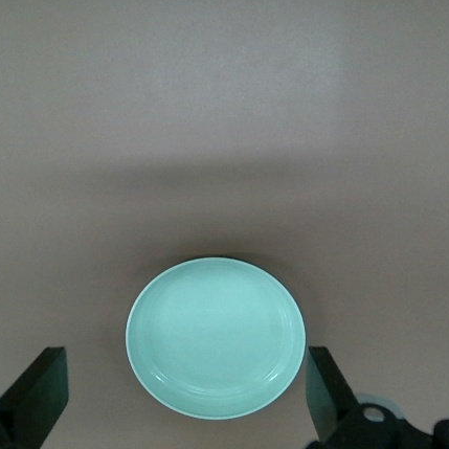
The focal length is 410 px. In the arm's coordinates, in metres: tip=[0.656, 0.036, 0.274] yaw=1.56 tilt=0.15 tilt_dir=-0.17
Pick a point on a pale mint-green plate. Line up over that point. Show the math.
Pale mint-green plate: pixel (216, 333)
Spot straight below the gripper: (209, 199)
Offset right in the image: about 0.004 m
Offset up in the image: about -0.157 m
Image right, in the arm's axes = (cos(yaw), sin(yaw)) = (cos(1.56), sin(1.56)) = (0.011, 1.000)
Image up, in the arm's axes = (-sin(yaw), cos(yaw)) = (-1.000, 0.011)
Move = offset right * image right + offset up * image up = 0.004 * (0.011, 1.000) + (-0.157) * (-1.000, 0.011) = (0.157, 0.002) m
Target = tip + move = (0.656, 0.036) + (0.157, 0.002) = (0.813, 0.038) m
Length of the move = sqrt(0.157^2 + 0.002^2) = 0.157 m
Lined up already (within 0.02 m)? 0.157 >= 0.02, so no
